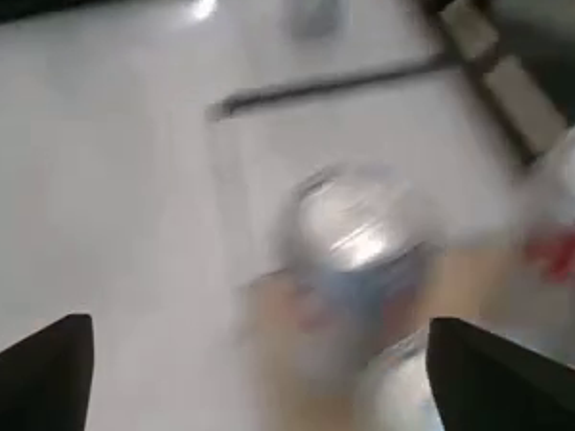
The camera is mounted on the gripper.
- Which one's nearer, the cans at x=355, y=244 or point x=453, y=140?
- the cans at x=355, y=244
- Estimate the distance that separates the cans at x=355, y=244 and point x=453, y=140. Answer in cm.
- 31.2 cm
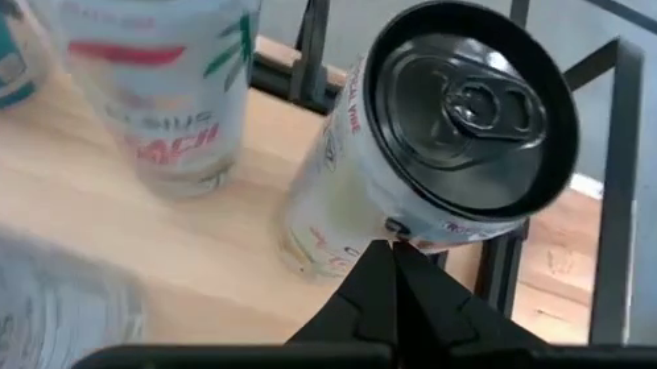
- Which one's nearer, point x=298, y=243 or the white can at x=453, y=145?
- the white can at x=453, y=145
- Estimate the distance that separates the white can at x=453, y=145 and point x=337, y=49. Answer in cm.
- 118.0 cm
